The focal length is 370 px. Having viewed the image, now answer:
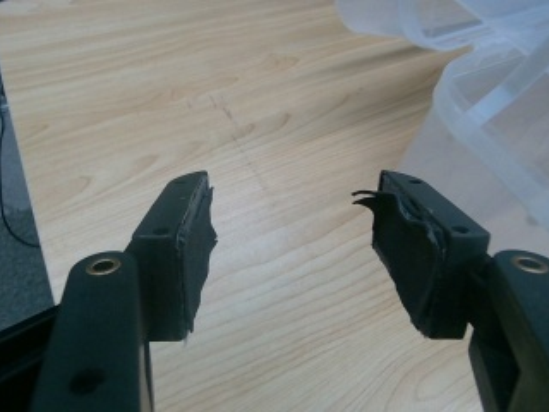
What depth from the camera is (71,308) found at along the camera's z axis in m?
0.061

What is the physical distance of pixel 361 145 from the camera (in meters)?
0.311

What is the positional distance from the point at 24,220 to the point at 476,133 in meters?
1.050

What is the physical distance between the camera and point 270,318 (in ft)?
0.747

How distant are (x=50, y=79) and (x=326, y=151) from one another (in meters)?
0.244

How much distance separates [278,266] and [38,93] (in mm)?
247

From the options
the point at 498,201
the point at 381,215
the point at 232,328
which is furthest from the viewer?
the point at 232,328

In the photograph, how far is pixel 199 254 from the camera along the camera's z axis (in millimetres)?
93

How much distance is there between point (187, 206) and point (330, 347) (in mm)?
166

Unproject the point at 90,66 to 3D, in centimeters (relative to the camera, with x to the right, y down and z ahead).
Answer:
(-16.5, -12.5, 32.5)

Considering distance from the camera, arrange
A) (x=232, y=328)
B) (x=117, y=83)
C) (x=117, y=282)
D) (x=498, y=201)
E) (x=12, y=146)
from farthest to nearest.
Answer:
(x=12, y=146) > (x=117, y=83) > (x=232, y=328) > (x=498, y=201) > (x=117, y=282)

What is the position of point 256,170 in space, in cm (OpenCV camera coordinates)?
(-1.4, -2.7, 28.6)

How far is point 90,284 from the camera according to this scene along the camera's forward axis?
6.7 centimetres

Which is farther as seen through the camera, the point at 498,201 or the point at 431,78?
the point at 431,78

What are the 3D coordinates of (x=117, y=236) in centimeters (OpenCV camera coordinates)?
(-10.5, 2.0, 24.5)

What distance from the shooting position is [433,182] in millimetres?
235

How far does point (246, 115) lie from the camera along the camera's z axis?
31.4 centimetres

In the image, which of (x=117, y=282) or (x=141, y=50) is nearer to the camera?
(x=117, y=282)

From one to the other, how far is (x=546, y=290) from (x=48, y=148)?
12.15 inches

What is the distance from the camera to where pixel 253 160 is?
290mm

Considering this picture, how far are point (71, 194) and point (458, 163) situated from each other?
0.251 meters

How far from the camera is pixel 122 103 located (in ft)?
1.006

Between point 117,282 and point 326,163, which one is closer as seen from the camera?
point 117,282
